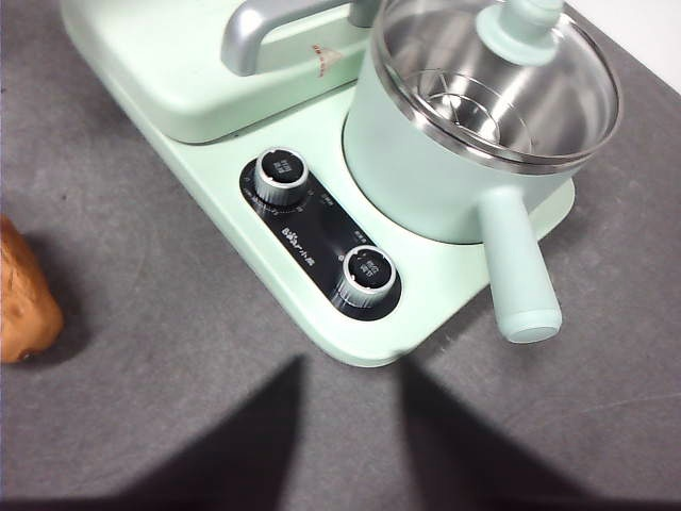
> If this photo were printed on clear film and viewed from the front, would the potato be on the right or left of the knob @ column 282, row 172? Return JSON.
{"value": "left"}
> Which vertical line of a 3x3 composition grid lies closer to the potato: right or left? Return JSON.
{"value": "left"}
> Were the knob moved across to the gripper's other side, would it appear right of the gripper in the image? Return JSON.
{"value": "yes"}
> Sweeping upward from the bottom border of the picture, would the potato be reached before the knob? Return JSON.
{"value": "yes"}
